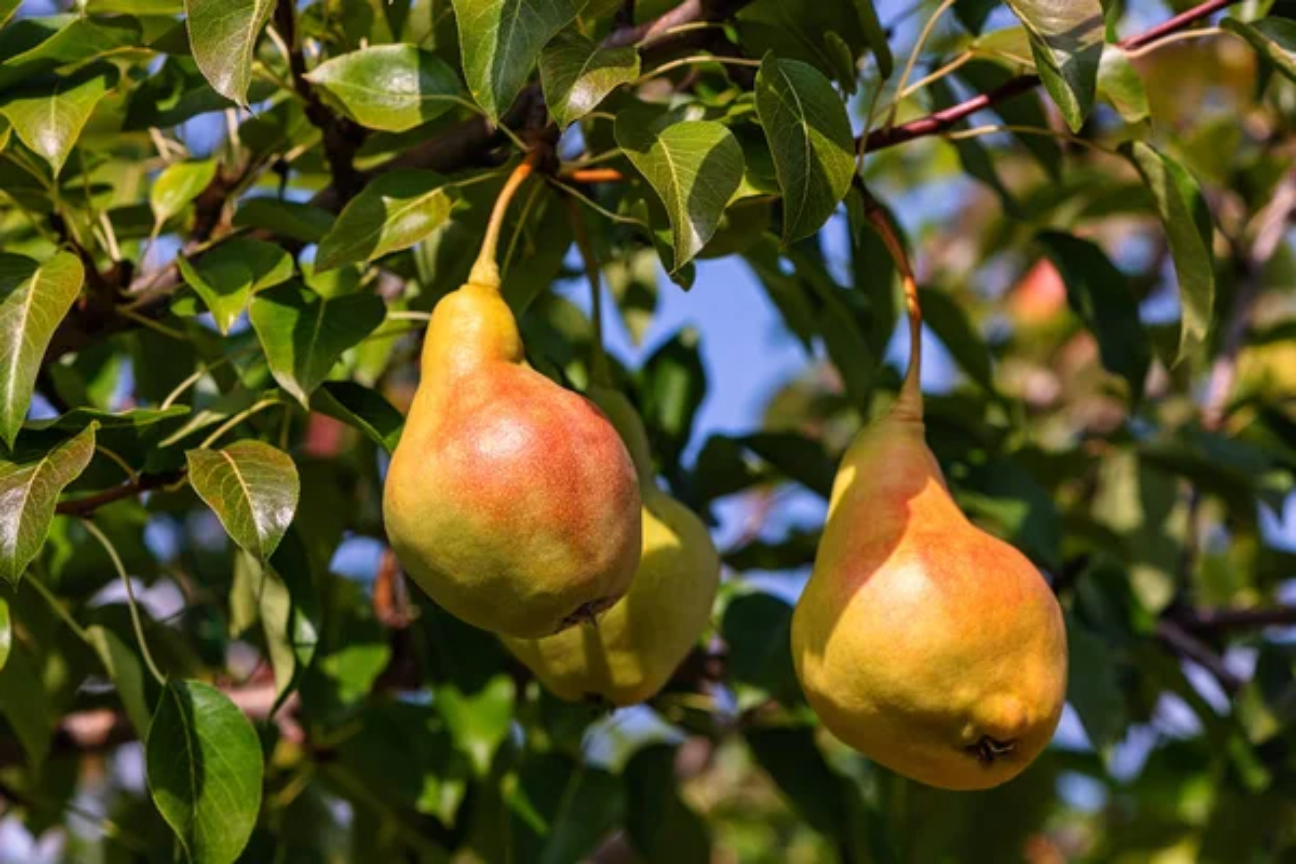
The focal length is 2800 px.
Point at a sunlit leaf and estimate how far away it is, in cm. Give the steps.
Pixel: (804, 141)
Edges: (791, 61), (819, 227)
Apparent size = sqrt((819 - 791)^2 + (227 - 61)^2) = 168 px
True size ≈ 4.2 cm
Distance = focal length * true size / apparent size = 2800 * 4.2 / 168 = 70.0 cm
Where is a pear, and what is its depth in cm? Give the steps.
Pixel: (923, 618)
Edges: (893, 247), (975, 787)
Apparent size = sqrt((975 - 893)^2 + (787 - 247)^2) = 546 px
True size ≈ 13.5 cm
Distance = focal length * true size / apparent size = 2800 * 13.5 / 546 = 69.2 cm
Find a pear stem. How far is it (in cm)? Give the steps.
Pixel: (910, 305)
Edges: (860, 184), (921, 417)
Apparent size = sqrt((921 - 860)^2 + (417 - 184)^2) = 241 px
True size ≈ 6.6 cm
Distance = focal length * true size / apparent size = 2800 * 6.6 / 241 = 76.7 cm
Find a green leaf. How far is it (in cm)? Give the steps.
Pixel: (1182, 238)
Edges: (1148, 145), (1204, 342)
Apparent size = sqrt((1204 - 1148)^2 + (342 - 145)^2) = 205 px
True size ≈ 5.8 cm
Distance = focal length * true size / apparent size = 2800 * 5.8 / 205 = 79.2 cm
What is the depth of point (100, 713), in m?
1.006
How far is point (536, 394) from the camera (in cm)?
68.5
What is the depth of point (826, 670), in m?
0.692
